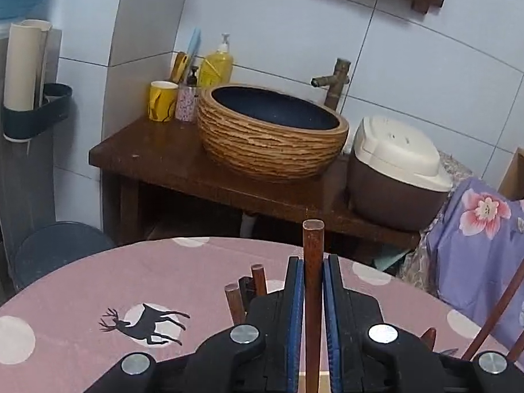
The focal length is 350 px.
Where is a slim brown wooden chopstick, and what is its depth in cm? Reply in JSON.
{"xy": [313, 230], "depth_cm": 11.5}
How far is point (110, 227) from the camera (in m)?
0.878
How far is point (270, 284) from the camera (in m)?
0.505
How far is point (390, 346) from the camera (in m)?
0.075
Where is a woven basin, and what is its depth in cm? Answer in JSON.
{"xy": [259, 131], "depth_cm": 71.8}
